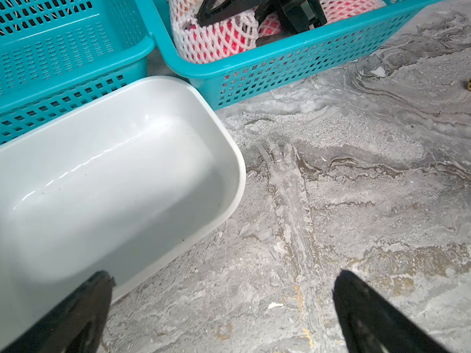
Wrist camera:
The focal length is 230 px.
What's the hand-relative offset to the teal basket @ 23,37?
Left: 12 inches / up: 3 inches / forward: 13 inches.
